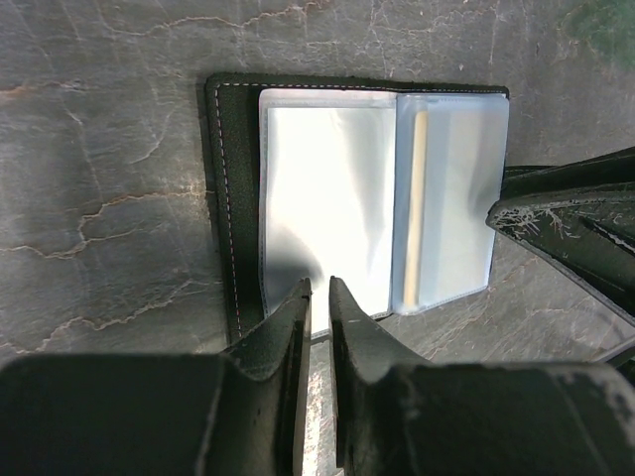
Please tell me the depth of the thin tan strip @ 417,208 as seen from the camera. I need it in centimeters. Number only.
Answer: 16.4
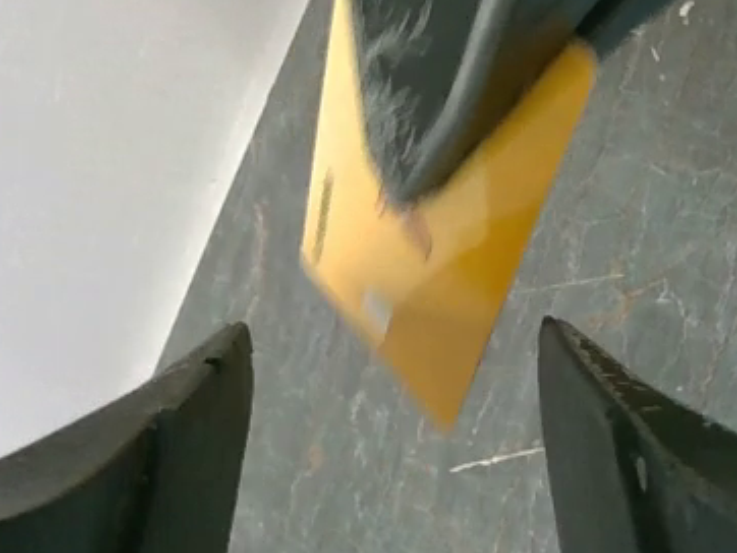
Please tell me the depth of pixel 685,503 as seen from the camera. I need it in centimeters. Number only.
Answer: 7.2
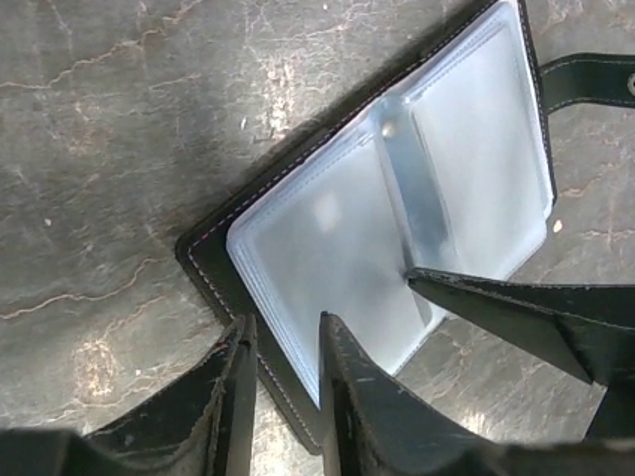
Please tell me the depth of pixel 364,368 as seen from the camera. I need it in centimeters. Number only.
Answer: 10.7
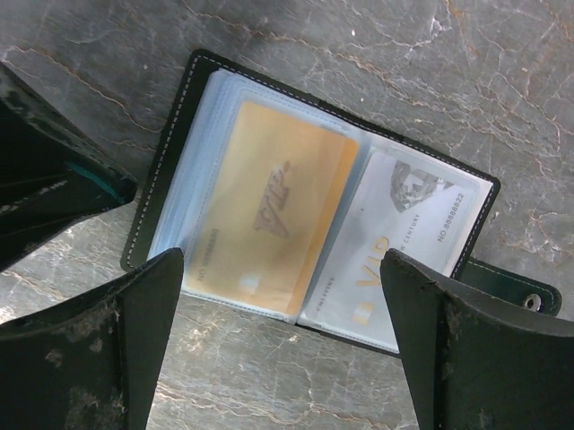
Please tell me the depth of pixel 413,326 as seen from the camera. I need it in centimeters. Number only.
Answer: 11.5
